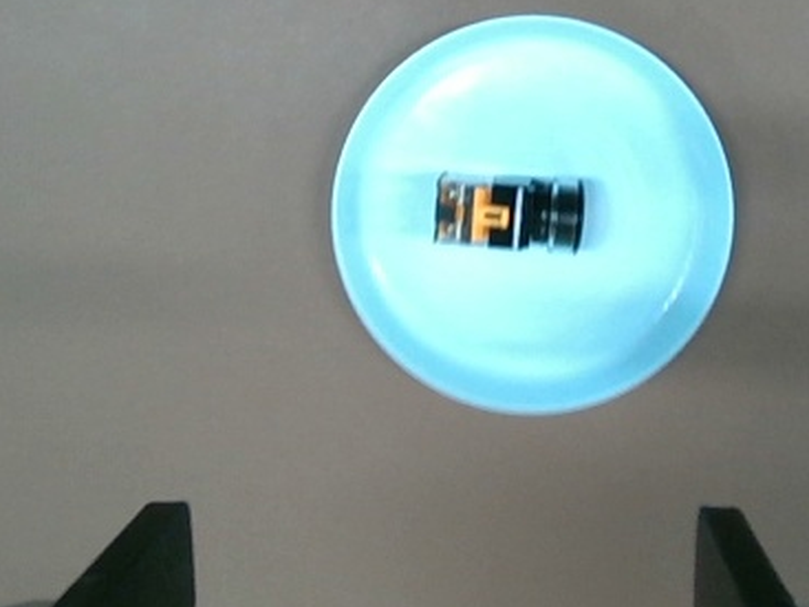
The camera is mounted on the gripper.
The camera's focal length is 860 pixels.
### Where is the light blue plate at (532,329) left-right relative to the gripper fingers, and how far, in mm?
right by 26

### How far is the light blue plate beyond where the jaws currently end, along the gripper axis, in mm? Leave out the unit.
254

